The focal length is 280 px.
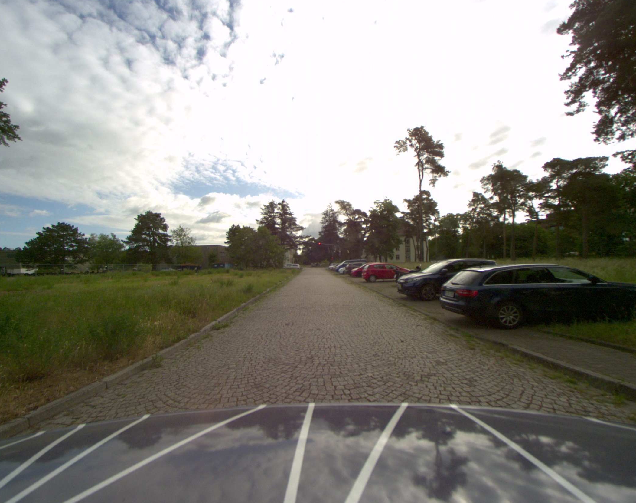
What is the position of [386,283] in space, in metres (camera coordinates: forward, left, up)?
(21.16, -5.23, -2.49)

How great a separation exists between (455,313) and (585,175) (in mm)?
65214

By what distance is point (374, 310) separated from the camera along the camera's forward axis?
9.51m

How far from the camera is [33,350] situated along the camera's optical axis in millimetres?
3537

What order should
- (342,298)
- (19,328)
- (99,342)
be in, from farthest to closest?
(342,298)
(19,328)
(99,342)

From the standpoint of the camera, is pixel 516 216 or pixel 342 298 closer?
pixel 342 298

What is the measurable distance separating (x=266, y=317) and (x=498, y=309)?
20.9 feet

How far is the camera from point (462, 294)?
634cm

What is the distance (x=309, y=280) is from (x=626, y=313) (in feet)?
69.6

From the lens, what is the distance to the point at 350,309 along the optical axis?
979cm

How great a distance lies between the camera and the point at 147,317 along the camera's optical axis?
678cm

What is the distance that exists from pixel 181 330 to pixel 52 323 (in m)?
3.38

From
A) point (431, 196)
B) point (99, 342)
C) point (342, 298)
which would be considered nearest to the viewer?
point (99, 342)

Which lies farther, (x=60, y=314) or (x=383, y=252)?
(x=383, y=252)

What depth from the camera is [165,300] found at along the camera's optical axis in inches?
380

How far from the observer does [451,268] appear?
431 inches

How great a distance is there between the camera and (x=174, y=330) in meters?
6.33

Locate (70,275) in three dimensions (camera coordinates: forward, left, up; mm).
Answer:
(30136, 27762, -2711)

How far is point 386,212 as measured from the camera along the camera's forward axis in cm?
7572

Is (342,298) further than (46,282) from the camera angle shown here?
No

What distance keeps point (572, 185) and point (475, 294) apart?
61.0 metres

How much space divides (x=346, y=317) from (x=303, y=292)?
7195mm

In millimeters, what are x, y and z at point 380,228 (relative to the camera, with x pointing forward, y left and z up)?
(73528, -16531, 5896)
